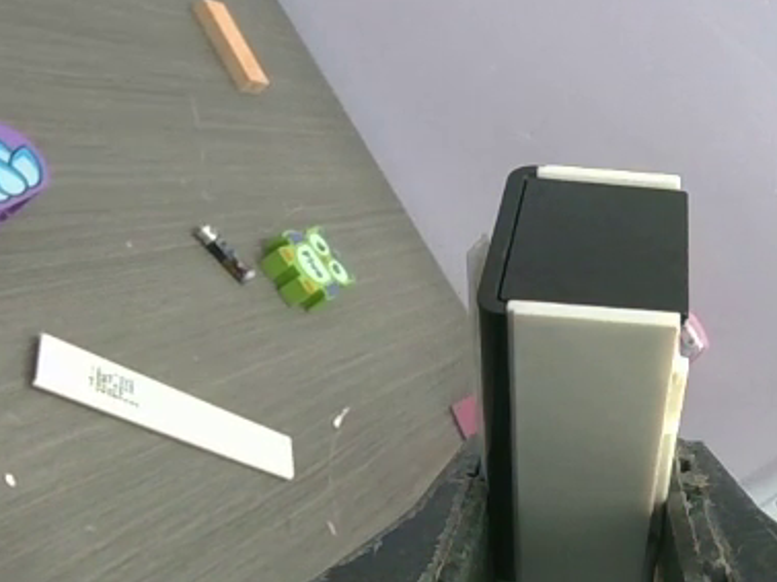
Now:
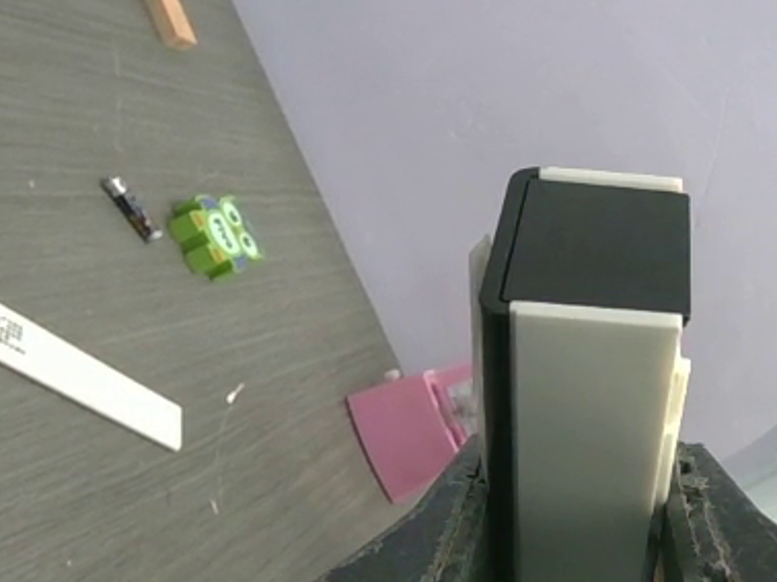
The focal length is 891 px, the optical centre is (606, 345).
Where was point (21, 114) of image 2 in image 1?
[112, 179]
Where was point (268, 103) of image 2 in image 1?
[345, 130]
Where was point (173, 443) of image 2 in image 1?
[286, 472]
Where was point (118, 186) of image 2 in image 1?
[208, 233]
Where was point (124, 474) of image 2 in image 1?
[243, 507]
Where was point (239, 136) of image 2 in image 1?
[320, 167]
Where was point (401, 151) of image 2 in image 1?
[477, 157]
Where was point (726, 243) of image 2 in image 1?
out of view
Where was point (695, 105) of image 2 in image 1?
[764, 68]
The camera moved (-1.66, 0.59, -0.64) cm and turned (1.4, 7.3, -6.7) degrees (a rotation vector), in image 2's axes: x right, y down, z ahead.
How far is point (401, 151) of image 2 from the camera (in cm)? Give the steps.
Same point in image 1: (477, 157)
Lens distortion: small
Corrected for the turn = (477, 157) rotated by (-1.4, -7.3, 6.7) degrees = (382, 154)
Shift in x = 382 − 401 = -19 px
Pixels from centre = 382 − 606 = -224 px
Depth = (focal length × move right − pixels from centre × move ahead) / shift = (891 × (-1.66) − (-224) × (-0.64)) / (-19) = (-1479.06 − 143.36) / (-19) = -1622.42 / (-19) = 85.4 cm
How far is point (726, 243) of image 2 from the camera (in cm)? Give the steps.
Same point in image 1: out of view, so can't triangulate
Depth by eye ≈ 83.9 cm
